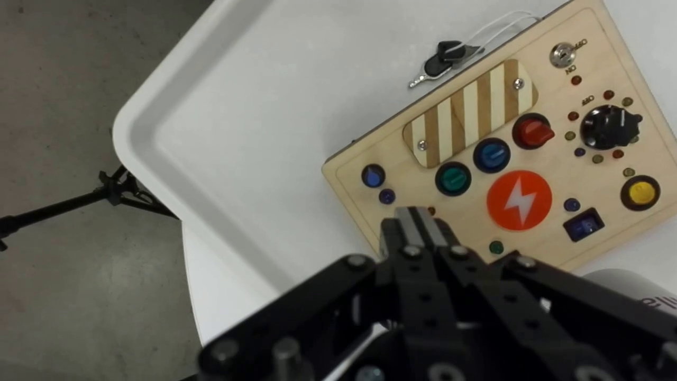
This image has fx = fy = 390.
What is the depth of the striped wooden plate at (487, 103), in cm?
22.7
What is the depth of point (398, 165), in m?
0.253
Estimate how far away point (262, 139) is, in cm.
29.1
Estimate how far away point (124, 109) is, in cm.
27.1
